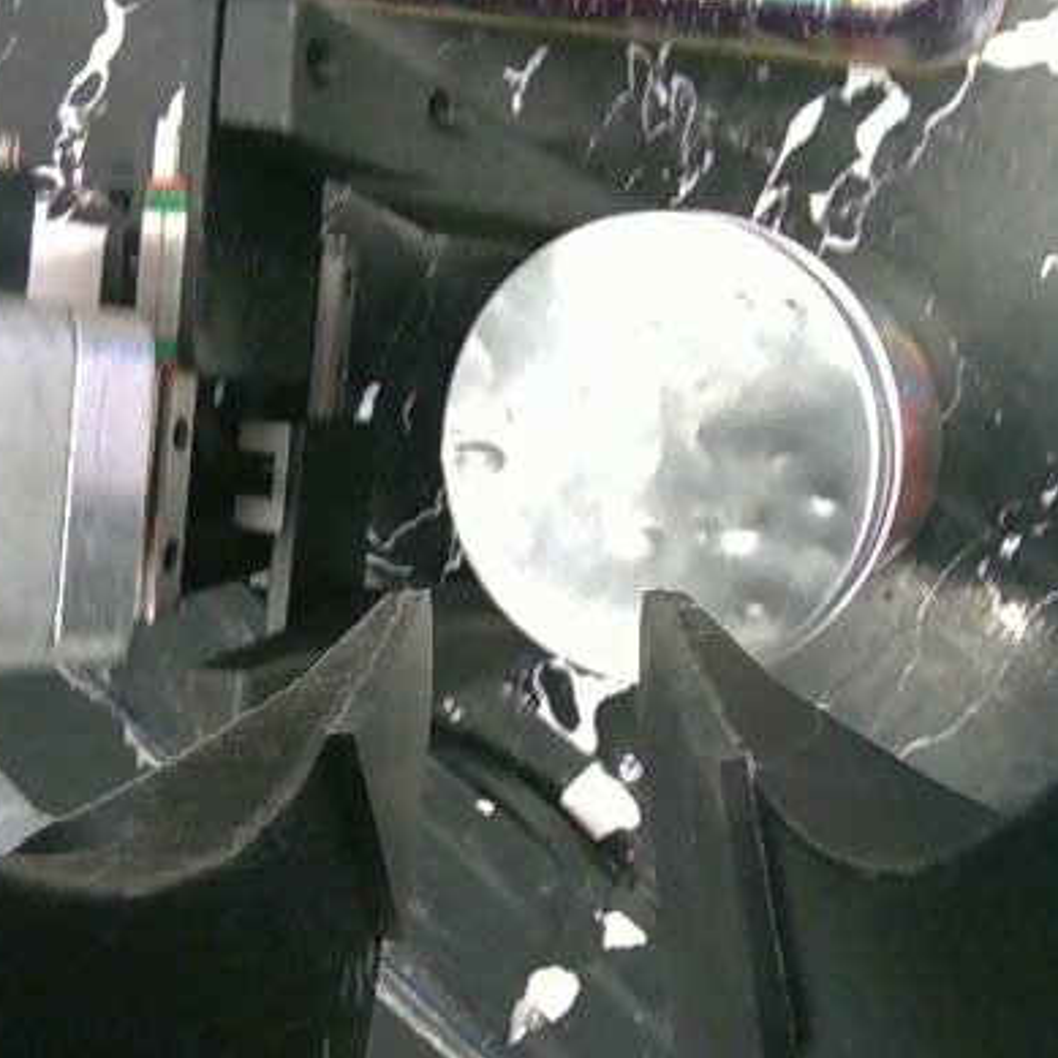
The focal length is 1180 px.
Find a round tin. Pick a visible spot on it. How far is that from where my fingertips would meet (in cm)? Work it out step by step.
Where the fingertips would meet: at (533, 615), depth ≈ 14.9 cm
Round tin: at (673, 466), depth ≈ 20.0 cm
Ahead = object depth - fingertip depth = 20.0 - 14.9 = 5.1 cm
Right of the fingertips ≈ 2.3 cm
Down from the fingertips ≈ -1.9 cm
Total distance = sqrt(ahead^2 + right^2 + down^2) = sqrt(5.1^2 + 2.3^2 + (-1.9)^2) = 5.9 cm
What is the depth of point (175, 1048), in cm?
5.8
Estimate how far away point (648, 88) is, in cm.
26.8
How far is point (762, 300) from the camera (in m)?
0.19
